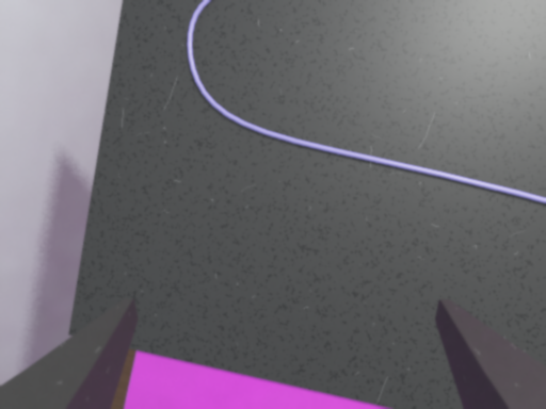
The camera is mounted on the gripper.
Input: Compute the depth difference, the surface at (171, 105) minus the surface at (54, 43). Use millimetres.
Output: -329 mm
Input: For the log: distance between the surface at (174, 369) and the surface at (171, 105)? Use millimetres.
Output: 224 mm
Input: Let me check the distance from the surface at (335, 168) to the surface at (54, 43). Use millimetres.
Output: 571 mm
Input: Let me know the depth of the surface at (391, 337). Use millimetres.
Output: 359 mm
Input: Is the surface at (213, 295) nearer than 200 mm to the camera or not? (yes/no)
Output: no
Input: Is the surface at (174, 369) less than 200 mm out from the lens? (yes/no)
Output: no
